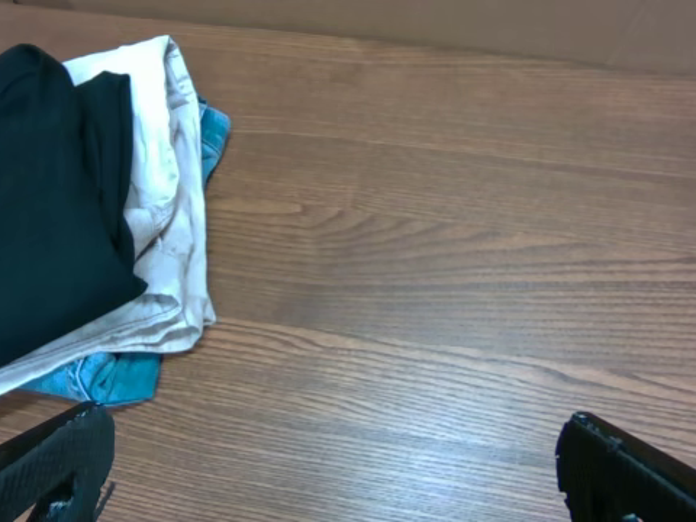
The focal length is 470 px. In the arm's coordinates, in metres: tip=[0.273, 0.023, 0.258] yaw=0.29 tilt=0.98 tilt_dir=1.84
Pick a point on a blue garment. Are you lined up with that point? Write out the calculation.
Blue garment: pixel (110, 379)
Going straight down, the gripper lands at: (326, 500)
Gap right in the image: about -0.154 m
Gap up in the image: about 0.074 m
Image right, in the arm's axes = (cos(yaw), sin(yaw)) = (cos(0.29), sin(0.29)) = (0.958, 0.286)
Image up, in the arm's axes = (-sin(yaw), cos(yaw)) = (-0.286, 0.958)
Move = gap right * image right + gap up * image up = -0.154 * (0.958, 0.286) + 0.074 * (-0.286, 0.958) = (-0.169, 0.027) m
Target = tip + move = (0.273, 0.023) + (-0.169, 0.027) = (0.104, 0.050) m
Distance to move = sqrt((-0.169)^2 + 0.027^2) = 0.171 m
Lined up (within 0.02 m)? 0.171 >= 0.02, so no
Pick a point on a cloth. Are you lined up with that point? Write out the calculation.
Cloth: pixel (0, 270)
Going straight down, the gripper lands at: (326, 500)
Gap right in the image: about -0.193 m
Gap up in the image: about 0.112 m
Image right, in the arm's axes = (cos(yaw), sin(yaw)) = (cos(0.29), sin(0.29)) = (0.958, 0.286)
Image up, in the arm's axes = (-sin(yaw), cos(yaw)) = (-0.286, 0.958)
Move = gap right * image right + gap up * image up = -0.193 * (0.958, 0.286) + 0.112 * (-0.286, 0.958) = (-0.217, 0.052) m
Target = tip + move = (0.273, 0.023) + (-0.217, 0.052) = (0.056, 0.075) m
Distance to move = sqrt((-0.217)^2 + 0.052^2) = 0.223 m
Lined up (within 0.02 m)? 0.223 >= 0.02, so no
